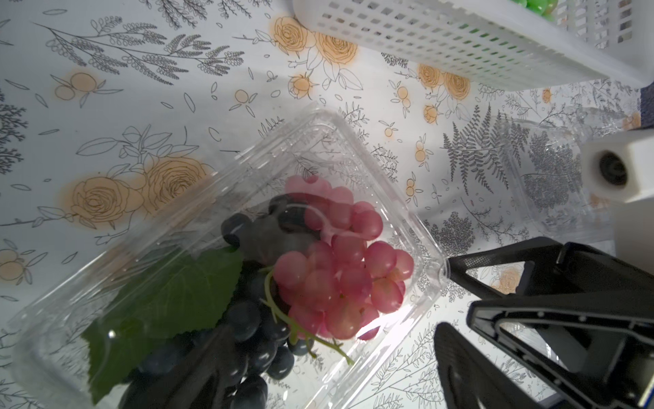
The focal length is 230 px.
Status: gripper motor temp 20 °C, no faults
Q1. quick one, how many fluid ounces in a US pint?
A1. A US pint is 16 US fluid ounces.

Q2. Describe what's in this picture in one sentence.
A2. A clear plastic container holding bunches of pink-red and dark grapes with a green leaf sits on a floral-patterned surface, with black gripper fingers at the right and bottom and a white basket at the top.

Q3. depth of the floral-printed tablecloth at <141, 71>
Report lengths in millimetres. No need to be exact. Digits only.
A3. 150

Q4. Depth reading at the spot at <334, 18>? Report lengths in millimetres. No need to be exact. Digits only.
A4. 165

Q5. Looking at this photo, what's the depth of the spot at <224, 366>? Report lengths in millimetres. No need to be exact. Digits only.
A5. 91

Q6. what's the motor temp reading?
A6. The gripper motor is at 20 °C.

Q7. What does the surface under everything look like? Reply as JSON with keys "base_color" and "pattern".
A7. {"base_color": "white", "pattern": "orange flowers with gray and black leaf sprigs"}

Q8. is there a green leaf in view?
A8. Yes, there's one.

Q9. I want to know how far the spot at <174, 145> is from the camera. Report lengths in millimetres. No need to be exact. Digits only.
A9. 157

